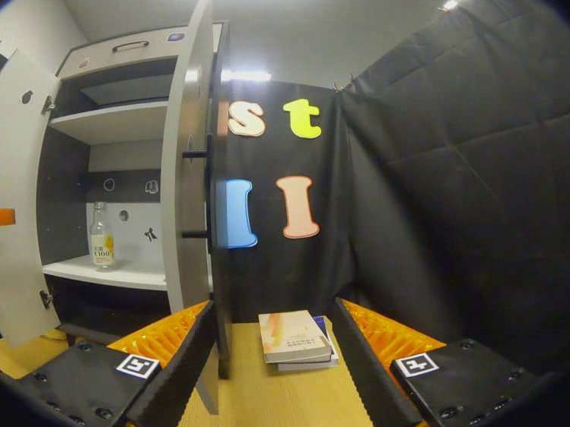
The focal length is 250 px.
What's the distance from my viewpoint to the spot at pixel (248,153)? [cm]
approximately 108.5 centimetres

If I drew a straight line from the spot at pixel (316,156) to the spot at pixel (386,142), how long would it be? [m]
approximately 0.375 metres

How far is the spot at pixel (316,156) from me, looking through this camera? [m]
approximately 1.195 metres

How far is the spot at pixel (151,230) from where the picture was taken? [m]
approximately 0.734 metres

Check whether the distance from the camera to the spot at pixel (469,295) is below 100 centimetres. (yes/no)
yes

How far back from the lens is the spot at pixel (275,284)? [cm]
approximately 105.2 centimetres

